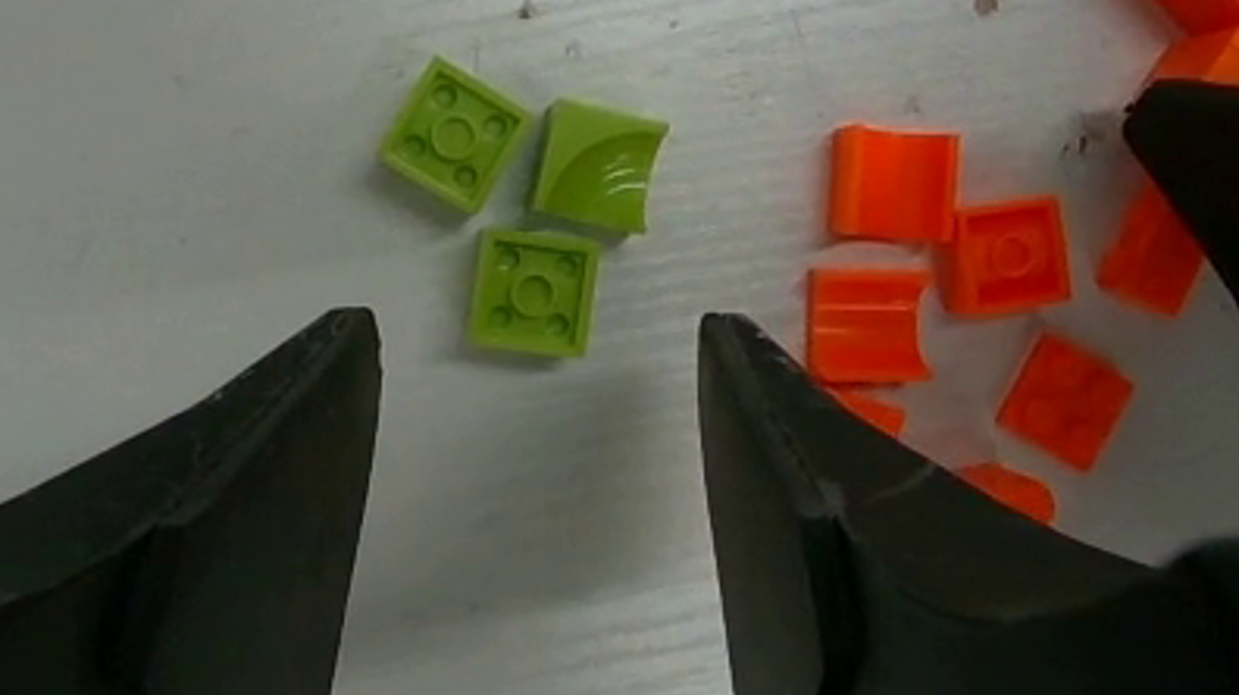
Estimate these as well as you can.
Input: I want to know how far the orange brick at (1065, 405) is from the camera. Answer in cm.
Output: 18.5 centimeters.
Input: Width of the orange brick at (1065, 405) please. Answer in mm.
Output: 17 millimeters.
